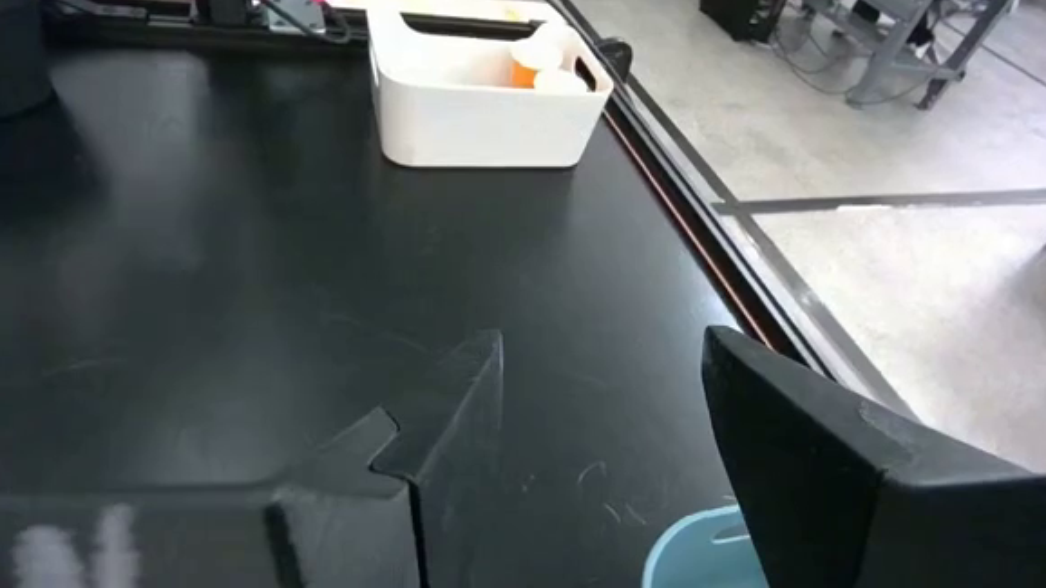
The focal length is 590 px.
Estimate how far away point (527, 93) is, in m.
0.46
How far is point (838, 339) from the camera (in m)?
1.75
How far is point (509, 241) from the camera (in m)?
0.45
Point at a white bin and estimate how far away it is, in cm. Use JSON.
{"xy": [460, 120], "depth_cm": 46.3}
